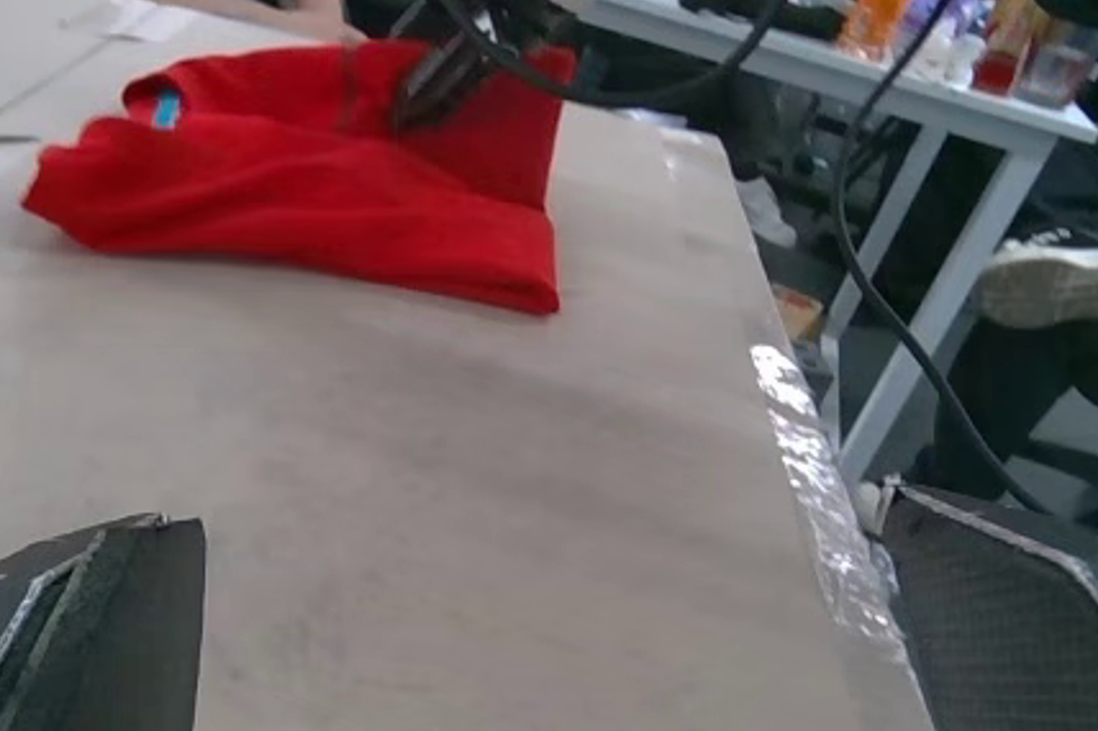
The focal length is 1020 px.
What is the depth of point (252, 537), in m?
0.293
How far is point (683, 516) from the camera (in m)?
0.347
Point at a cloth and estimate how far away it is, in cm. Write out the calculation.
Pixel: (280, 168)
Opposite edges: (94, 122), (544, 187)
Span in pixels = √((544 - 94)² + (187 - 122)²) = 455 px
Actual span ≈ 20.7 cm
Depth = focal length × actual span / span in pixels = 1020 × 20.7 / 455 = 46.4 cm
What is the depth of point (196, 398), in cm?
34.5
